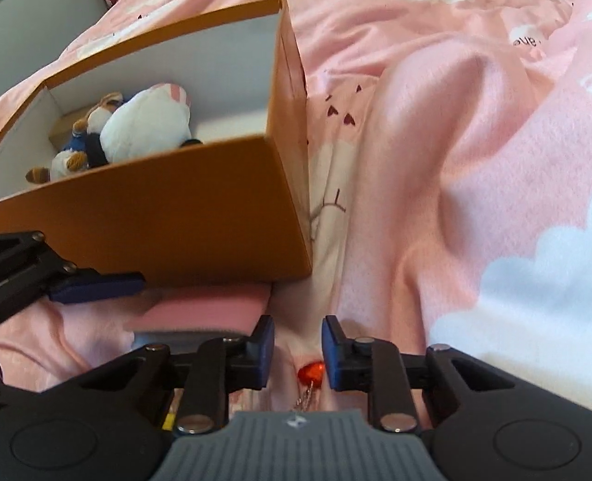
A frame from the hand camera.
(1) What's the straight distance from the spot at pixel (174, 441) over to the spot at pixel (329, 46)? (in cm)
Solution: Around 40.9cm.
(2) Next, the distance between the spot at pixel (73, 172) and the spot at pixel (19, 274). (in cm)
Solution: Around 15.7cm.
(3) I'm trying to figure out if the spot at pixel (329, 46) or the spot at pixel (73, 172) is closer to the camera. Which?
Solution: The spot at pixel (73, 172).
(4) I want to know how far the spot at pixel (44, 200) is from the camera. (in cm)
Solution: Around 15.0cm.
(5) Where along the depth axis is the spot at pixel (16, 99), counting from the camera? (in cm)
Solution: Around 42.1cm.
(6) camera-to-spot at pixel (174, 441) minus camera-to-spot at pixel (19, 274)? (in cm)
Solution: Around -7.0cm.
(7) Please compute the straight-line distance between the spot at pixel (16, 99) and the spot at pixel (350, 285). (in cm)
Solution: Around 64.2cm.
